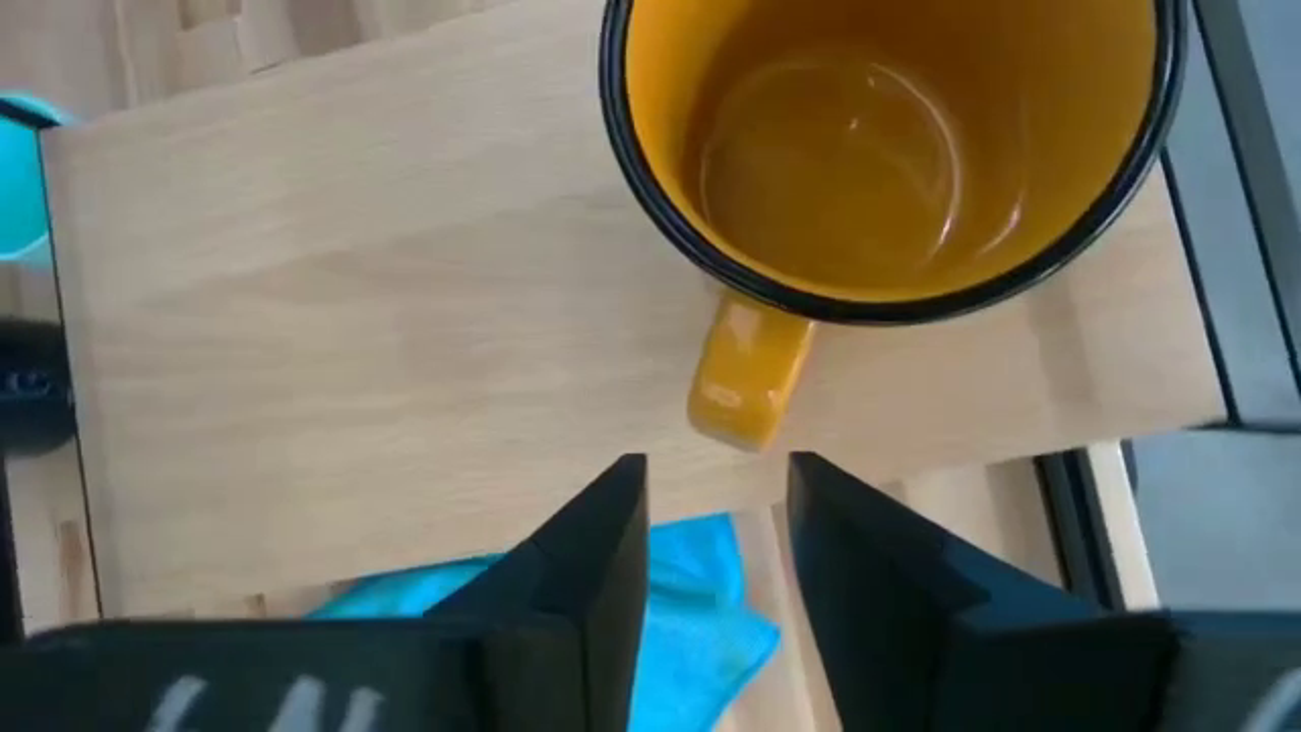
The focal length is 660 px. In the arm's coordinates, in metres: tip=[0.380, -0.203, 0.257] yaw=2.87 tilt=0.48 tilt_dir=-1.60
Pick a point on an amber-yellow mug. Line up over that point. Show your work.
Amber-yellow mug: pixel (885, 141)
Where the gripper would land: (736, 457)
Gap right in the picture ~ 0.047 m
Gap up in the picture ~ 0.098 m
Picture right, in the arm's axes = (cos(yaw), sin(yaw)) = (cos(2.87), sin(2.87)) = (-0.963, 0.268)
Picture up, in the arm's axes = (-sin(yaw), cos(yaw)) = (-0.268, -0.963)
Move = gap right * picture right + gap up * picture up = 0.047 * (-0.963, 0.268) + 0.098 * (-0.268, -0.963) = (-0.072, -0.082) m
Goal = tip + move = (0.380, -0.203) + (-0.072, -0.082) = (0.308, -0.285) m
Length of the move = sqrt((-0.072)**2 + (-0.082)**2) = 0.109 m
Lined up already (within 0.02 m)? 0.109 >= 0.02, so no
